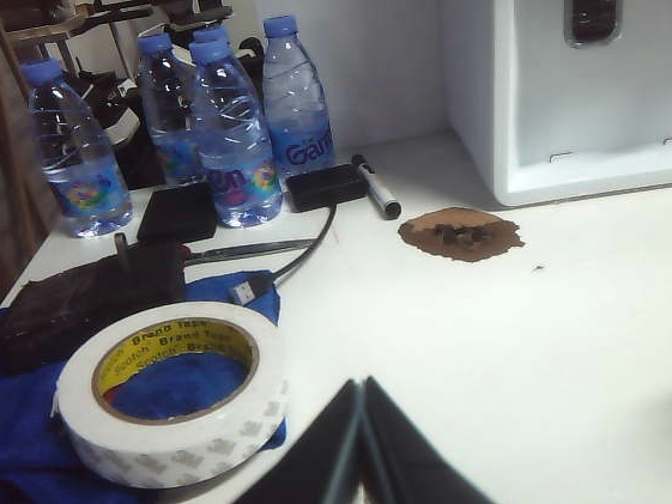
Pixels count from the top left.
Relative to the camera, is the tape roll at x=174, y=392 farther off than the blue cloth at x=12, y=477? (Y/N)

Y

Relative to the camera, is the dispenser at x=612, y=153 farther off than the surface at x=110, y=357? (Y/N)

Y

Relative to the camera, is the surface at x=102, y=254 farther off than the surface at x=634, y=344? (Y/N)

Y

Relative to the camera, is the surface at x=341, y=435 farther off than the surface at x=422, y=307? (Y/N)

N

